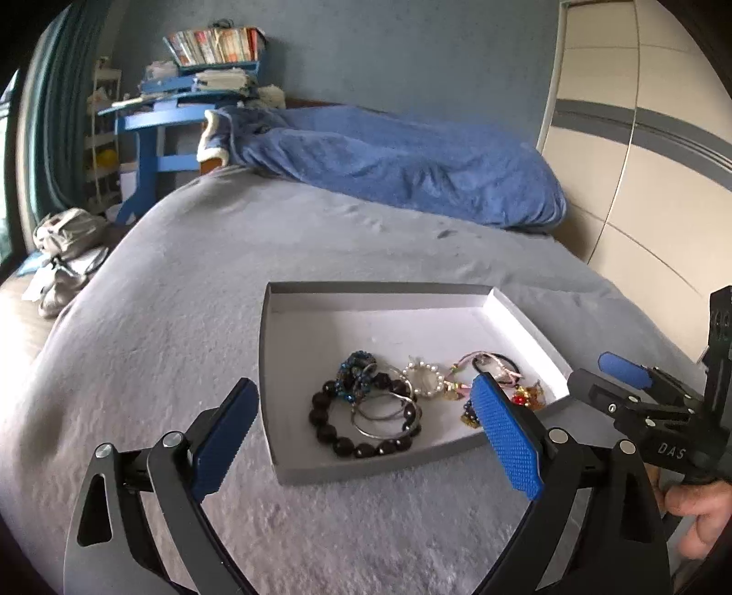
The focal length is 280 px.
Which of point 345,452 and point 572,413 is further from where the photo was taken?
point 572,413

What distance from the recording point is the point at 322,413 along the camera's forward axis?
7.43 inches

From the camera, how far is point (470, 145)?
3.162 ft

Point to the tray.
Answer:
(526,316)

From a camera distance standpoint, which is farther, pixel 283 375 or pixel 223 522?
pixel 283 375

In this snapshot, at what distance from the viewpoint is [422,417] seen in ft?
0.698

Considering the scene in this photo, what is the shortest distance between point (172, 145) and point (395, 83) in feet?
4.751

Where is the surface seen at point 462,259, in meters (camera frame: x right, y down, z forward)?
(0.191, -0.085, 0.533)

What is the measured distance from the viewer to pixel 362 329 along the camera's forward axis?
0.961 ft

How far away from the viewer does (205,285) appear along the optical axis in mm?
299

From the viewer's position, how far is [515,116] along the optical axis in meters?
1.434

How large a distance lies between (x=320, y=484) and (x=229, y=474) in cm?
6.0

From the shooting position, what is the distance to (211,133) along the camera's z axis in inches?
26.59

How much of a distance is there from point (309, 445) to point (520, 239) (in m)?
0.912

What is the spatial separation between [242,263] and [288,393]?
0.223 metres

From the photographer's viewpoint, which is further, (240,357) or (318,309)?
(318,309)

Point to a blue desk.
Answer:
[150, 124]

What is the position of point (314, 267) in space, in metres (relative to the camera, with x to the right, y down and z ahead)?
(-0.073, -0.050, 0.395)

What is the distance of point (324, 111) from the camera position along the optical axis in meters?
0.993
